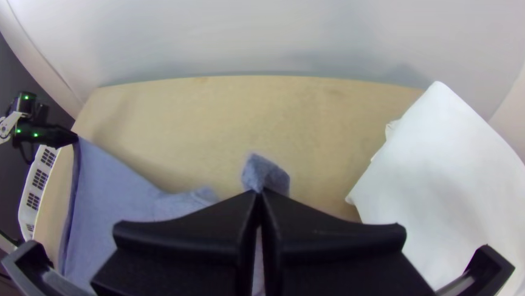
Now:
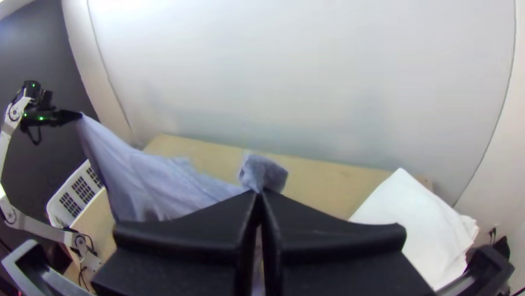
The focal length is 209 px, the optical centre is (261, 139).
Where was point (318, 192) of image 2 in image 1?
[290, 129]
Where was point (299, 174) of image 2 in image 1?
[257, 101]
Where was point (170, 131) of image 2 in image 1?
[104, 82]
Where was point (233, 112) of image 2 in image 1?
[154, 32]
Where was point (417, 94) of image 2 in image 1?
out of view
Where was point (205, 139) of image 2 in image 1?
[138, 79]
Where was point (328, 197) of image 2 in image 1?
[309, 136]
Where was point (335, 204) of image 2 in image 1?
[324, 150]
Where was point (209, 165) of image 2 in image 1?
[136, 114]
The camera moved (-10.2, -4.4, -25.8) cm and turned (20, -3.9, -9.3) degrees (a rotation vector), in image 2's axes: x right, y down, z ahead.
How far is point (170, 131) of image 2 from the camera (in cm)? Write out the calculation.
Same point in image 1: (104, 82)
Lens distortion: too large to triangulate
Depth by eye ≈ 102.5 cm
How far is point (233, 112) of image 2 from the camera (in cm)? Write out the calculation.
Same point in image 1: (154, 32)
Lens distortion: too large to triangulate
Depth by eye ≈ 78.2 cm
